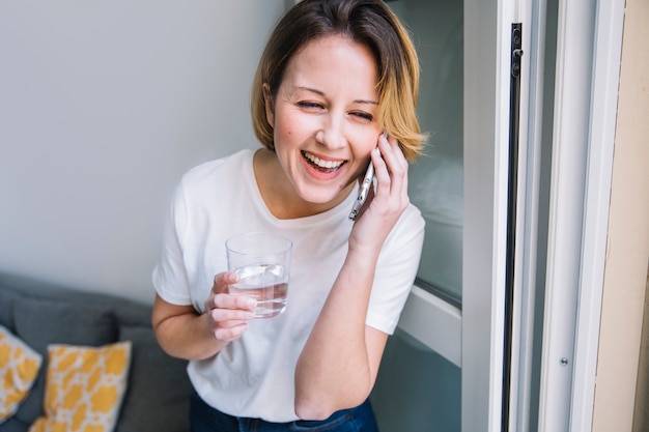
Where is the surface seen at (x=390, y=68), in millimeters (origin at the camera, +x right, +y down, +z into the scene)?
(107, -238, 1007)

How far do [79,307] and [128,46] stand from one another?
921mm

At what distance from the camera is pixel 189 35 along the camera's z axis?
6.41ft

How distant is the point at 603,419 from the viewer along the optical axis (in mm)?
1010

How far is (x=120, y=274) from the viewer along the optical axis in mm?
2322

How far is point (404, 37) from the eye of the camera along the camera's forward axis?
40.6 inches

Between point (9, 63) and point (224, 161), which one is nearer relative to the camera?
point (224, 161)

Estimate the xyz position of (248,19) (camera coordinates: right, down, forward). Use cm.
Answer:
(-23, -60, 191)

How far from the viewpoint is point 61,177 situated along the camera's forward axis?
2.30 m

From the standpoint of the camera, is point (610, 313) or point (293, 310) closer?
point (610, 313)

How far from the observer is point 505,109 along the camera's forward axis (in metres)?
0.93

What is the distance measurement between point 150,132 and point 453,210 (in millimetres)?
1252

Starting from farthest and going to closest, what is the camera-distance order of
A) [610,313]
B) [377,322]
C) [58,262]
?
[58,262] → [377,322] → [610,313]

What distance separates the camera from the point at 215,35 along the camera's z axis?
76.0 inches

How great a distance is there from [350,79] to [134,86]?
4.25 feet

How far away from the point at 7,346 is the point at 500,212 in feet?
6.34

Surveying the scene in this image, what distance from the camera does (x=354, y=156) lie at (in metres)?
1.05

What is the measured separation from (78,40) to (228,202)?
1.25 meters

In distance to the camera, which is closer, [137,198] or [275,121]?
[275,121]

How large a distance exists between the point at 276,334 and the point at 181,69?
3.71 ft

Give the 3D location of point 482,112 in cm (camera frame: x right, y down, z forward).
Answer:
(25, -16, 98)

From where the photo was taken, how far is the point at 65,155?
226cm

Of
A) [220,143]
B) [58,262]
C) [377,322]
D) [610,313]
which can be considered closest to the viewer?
[610,313]
